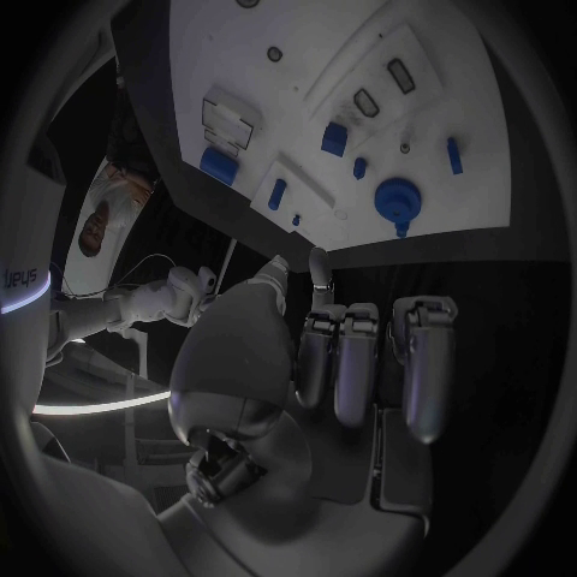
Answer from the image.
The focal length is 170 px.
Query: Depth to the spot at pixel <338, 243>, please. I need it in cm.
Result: about 37.8 cm
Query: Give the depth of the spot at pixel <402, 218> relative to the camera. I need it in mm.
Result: about 187 mm
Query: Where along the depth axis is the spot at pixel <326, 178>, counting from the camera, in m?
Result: about 0.214 m
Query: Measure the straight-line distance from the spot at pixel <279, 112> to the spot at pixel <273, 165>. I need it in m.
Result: about 0.067 m
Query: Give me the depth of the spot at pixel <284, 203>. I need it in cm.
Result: about 28.2 cm
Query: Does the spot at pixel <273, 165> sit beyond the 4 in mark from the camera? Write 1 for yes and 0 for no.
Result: 1
